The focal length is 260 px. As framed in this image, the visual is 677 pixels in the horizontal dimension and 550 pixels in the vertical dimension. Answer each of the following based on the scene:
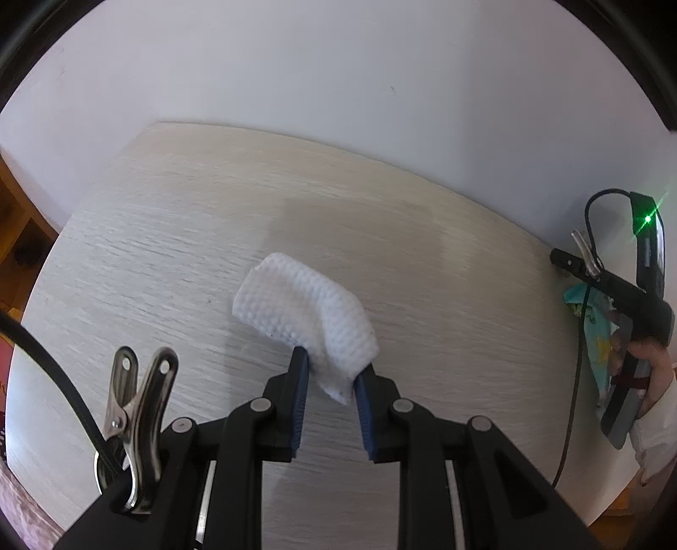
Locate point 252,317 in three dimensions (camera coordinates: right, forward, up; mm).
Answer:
(-36, 120, -14)

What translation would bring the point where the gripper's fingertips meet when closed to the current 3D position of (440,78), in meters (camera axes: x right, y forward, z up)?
(0.136, 0.083, 0.288)

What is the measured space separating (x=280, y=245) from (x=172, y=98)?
13.05 inches

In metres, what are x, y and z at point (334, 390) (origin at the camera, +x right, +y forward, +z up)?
(0.003, 0.117, -0.049)

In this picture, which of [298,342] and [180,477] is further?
[298,342]

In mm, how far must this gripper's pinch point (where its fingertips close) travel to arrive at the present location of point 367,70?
316

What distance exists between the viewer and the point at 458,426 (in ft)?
0.244

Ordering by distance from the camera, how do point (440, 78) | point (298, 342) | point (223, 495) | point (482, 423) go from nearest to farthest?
point (223, 495), point (482, 423), point (298, 342), point (440, 78)

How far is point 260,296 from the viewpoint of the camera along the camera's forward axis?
0.121 meters

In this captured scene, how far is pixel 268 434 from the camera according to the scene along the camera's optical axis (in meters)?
0.073

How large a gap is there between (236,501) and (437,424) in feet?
0.214

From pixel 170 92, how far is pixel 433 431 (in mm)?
477

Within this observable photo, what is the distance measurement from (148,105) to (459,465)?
0.541 metres

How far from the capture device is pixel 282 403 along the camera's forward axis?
0.275 ft

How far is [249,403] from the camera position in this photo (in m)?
0.081

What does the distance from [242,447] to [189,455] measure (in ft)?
0.065

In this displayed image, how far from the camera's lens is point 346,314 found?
0.394 ft

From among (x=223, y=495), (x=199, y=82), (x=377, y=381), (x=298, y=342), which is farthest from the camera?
(x=199, y=82)

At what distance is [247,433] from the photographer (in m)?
0.068

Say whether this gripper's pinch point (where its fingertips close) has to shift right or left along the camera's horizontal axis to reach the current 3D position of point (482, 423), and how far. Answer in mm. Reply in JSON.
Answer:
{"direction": "right", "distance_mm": 52}

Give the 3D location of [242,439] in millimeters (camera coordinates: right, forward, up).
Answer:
(-26, 65, -46)

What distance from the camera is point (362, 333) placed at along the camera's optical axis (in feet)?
0.382

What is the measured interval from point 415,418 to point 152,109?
514mm

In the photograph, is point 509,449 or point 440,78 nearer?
point 509,449

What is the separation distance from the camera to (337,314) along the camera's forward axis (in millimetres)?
120

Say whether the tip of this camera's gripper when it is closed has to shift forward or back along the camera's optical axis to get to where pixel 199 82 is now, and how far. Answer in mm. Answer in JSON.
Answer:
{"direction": "forward", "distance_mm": 119}

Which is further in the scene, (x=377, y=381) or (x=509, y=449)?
(x=377, y=381)
